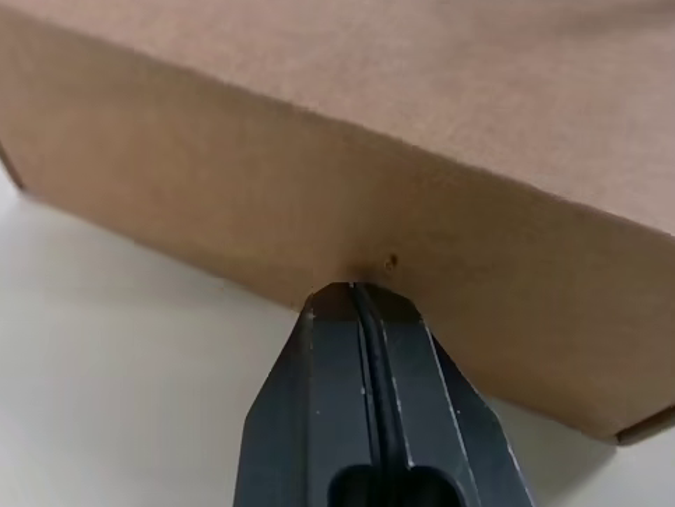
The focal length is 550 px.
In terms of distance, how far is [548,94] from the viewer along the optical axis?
0.270 ft

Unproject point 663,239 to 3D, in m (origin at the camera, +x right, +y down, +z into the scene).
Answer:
(0.042, -0.002, 0.072)

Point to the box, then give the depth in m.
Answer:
(327, 138), 0.078 m

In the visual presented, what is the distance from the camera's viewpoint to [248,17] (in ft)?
0.275

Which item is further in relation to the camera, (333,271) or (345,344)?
(333,271)

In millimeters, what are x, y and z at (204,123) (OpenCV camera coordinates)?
(-20, -20, 85)

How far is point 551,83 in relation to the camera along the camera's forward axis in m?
0.084

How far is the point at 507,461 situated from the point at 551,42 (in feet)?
0.212

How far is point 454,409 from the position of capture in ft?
0.209

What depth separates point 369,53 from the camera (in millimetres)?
82

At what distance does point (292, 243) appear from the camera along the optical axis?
9.9 centimetres

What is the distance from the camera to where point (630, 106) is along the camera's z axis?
84 millimetres

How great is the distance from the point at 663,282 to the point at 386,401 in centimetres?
4.4

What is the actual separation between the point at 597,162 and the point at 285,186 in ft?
0.148

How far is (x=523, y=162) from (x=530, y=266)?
0.056 ft

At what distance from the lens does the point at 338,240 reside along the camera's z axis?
0.307 feet
